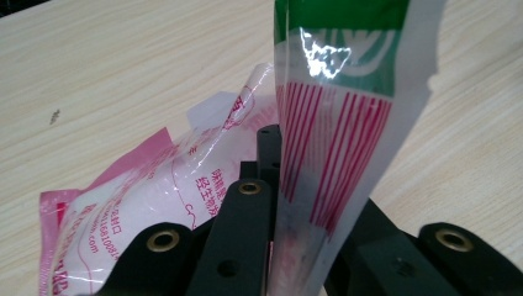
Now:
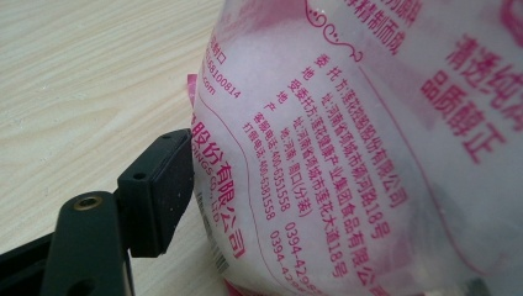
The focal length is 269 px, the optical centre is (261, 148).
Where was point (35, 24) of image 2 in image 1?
[256, 42]
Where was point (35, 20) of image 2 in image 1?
[255, 38]
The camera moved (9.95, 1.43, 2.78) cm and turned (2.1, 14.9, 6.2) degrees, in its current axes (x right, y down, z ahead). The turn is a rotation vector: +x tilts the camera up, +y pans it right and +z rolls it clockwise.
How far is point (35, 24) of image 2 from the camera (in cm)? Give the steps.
In image 1: (256, 42)
Lens distortion: small
Corrected for the turn = (256, 42) rotated by (-2.1, -14.9, -6.2) degrees = (173, 54)
Disparity in x = 173 − 35 = 138 px
Pixels from centre = 173 − 261 = -88 px
Depth = (focal length × move right − pixels from centre × move ahead) / disparity = (269 × 9.95 − (-88) × 2.78) / 138 = (2676.55 − (-244.64)) / 138 = 2921.19 / 138 = 21.2 cm
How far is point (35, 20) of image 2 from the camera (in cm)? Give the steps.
In image 1: (255, 38)
Lens distortion: small
Corrected for the turn = (255, 38) rotated by (-2.1, -14.9, -6.2) degrees = (172, 50)
Disparity in x = 172 − 35 = 137 px
Pixels from centre = 172 − 261 = -89 px
Depth = (focal length × move right − pixels from centre × move ahead) / disparity = (269 × 9.95 − (-89) × 2.78) / 137 = (2676.55 − (-247.42)) / 137 = 2923.97 / 137 = 21.3 cm
